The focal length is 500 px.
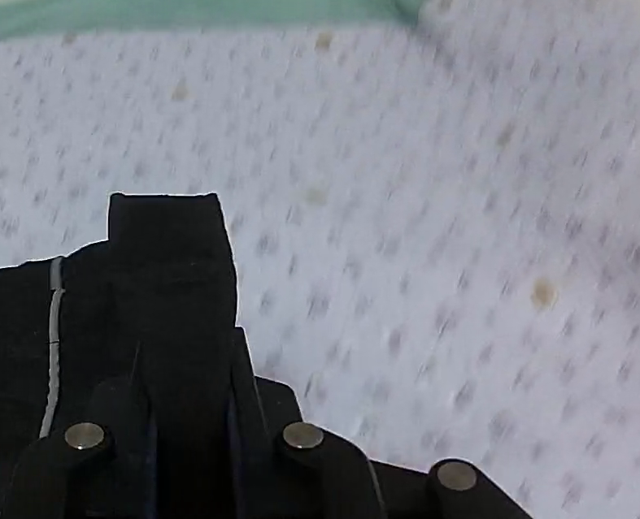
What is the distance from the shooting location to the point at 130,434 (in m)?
0.08

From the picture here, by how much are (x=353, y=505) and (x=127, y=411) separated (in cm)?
4.4

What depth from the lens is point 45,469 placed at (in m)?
0.06

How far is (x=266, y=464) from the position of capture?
0.255 feet

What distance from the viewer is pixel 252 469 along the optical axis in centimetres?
7.6

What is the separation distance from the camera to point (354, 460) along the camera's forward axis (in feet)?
0.25

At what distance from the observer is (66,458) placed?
2.57 inches

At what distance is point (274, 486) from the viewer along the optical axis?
0.07 m

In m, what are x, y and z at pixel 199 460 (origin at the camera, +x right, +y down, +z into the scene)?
(-0.021, 0.039, 0.089)

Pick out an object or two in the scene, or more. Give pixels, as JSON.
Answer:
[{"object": "bed", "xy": [523, 199]}]

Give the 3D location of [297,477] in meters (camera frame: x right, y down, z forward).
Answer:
(-0.002, 0.035, 0.075)

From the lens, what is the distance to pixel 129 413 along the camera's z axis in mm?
83
